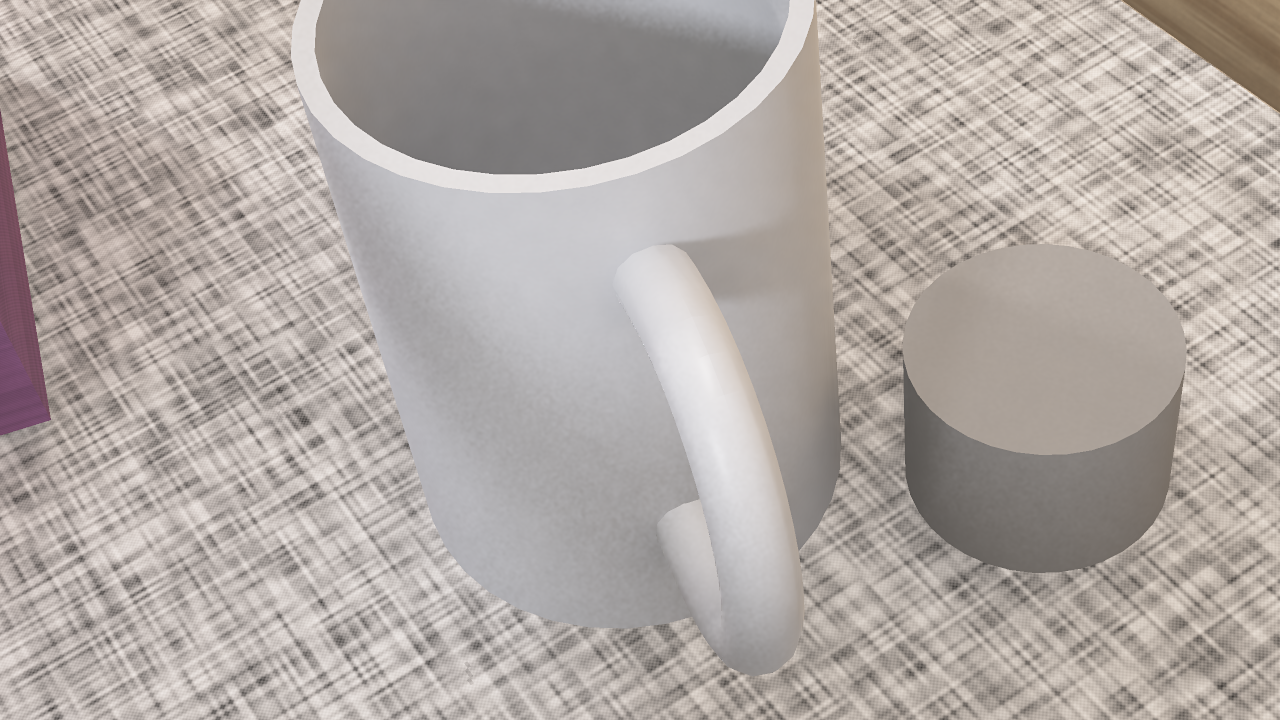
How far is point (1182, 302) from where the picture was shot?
1.089 ft

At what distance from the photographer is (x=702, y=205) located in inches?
9.61

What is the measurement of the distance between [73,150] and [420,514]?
115mm

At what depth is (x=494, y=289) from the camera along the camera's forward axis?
9.81 inches

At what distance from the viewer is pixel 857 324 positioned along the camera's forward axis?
0.336m

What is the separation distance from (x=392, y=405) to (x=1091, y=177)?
0.125 meters

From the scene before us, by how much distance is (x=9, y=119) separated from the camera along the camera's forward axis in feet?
1.291

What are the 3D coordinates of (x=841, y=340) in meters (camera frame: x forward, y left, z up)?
(0.335, -0.033, 0.003)

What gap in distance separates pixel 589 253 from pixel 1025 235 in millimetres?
124

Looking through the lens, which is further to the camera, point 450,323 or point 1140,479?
point 1140,479

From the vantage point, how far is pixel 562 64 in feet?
0.992

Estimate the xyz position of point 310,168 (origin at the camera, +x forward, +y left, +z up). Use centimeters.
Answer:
(37.5, 6.0, 3.5)

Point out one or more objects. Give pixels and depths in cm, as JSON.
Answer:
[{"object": "mug", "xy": [568, 277], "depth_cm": 24.6}]

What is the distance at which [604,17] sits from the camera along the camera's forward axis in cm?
29.6

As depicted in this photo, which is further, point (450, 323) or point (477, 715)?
point (477, 715)

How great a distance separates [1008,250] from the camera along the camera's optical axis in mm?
305

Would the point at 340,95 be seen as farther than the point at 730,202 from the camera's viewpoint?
Yes

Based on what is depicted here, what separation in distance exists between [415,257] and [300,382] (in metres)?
0.096
